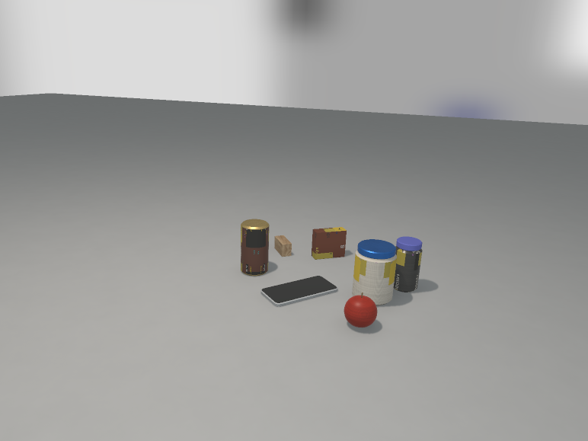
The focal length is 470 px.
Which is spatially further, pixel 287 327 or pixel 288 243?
pixel 288 243

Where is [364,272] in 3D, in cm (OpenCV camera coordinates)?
(14.5, 10.7, 96.4)

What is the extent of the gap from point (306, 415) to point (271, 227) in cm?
80.9

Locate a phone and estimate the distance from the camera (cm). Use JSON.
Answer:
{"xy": [298, 290], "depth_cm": 101.8}

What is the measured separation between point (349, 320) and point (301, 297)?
139 mm

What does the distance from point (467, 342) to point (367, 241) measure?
280mm

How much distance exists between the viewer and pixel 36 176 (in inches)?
75.57

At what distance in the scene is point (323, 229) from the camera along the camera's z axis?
1.20 m

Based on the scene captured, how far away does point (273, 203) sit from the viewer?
167.4 centimetres

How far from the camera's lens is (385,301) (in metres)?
0.98

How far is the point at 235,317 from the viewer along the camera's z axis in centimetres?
91.5

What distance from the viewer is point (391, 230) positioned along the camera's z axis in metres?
1.45

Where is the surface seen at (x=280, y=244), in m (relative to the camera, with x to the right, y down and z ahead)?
(-0.034, 0.062, 1.215)

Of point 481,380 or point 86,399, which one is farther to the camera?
point 481,380

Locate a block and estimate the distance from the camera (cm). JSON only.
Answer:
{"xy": [282, 245], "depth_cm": 120.4}

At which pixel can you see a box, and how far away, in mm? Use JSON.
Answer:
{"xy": [328, 243], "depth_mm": 1202}

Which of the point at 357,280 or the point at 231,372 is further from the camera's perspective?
the point at 357,280

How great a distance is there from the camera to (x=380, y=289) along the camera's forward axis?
3.171ft

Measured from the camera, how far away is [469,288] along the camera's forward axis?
1.08m

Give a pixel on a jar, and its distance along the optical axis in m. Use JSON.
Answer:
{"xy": [375, 270], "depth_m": 0.953}

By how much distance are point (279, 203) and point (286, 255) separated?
485 mm
